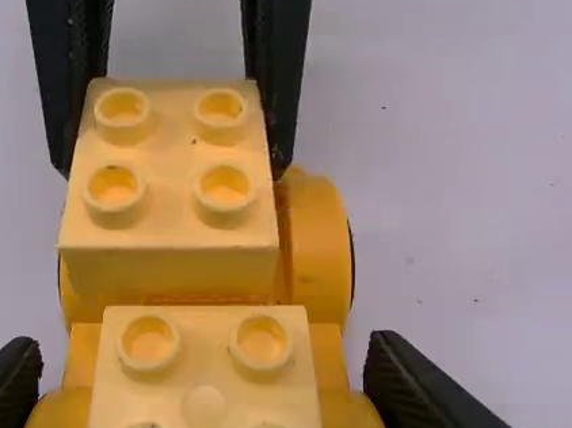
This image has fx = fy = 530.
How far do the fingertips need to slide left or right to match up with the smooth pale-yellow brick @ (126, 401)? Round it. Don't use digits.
left one centimetre
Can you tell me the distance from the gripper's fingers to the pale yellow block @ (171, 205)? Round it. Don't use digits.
three centimetres
